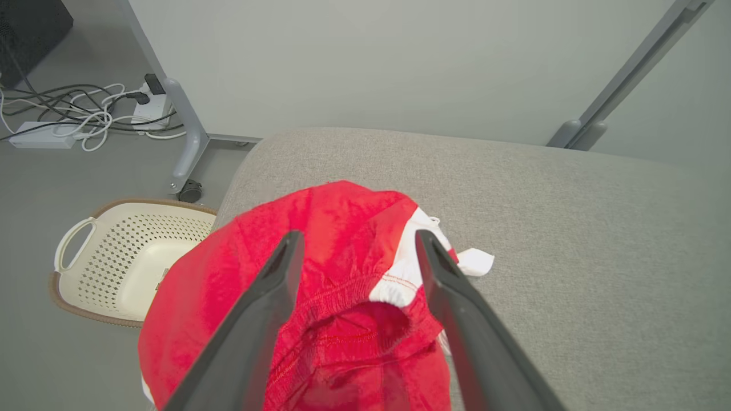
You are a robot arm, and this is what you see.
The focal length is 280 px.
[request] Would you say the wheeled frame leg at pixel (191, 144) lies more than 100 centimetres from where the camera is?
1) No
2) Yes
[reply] 1) No
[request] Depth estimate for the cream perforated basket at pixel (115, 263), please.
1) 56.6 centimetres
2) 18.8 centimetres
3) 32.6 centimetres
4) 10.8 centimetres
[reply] 1) 56.6 centimetres
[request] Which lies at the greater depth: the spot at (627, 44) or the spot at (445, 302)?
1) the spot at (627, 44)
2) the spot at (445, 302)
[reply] 1) the spot at (627, 44)
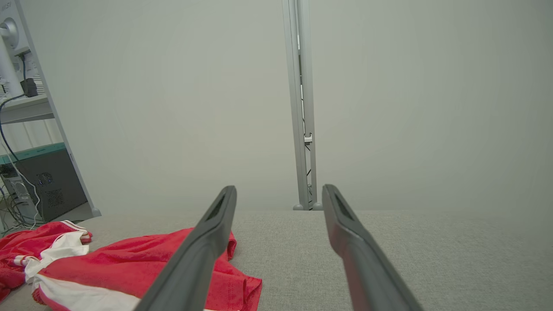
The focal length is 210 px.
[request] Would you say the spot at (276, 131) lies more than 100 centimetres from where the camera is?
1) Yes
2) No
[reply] 2) No
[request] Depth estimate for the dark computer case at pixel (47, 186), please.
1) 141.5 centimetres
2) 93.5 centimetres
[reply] 1) 141.5 centimetres
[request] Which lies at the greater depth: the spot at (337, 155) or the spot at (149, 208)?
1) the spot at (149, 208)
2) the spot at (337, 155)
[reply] 1) the spot at (149, 208)
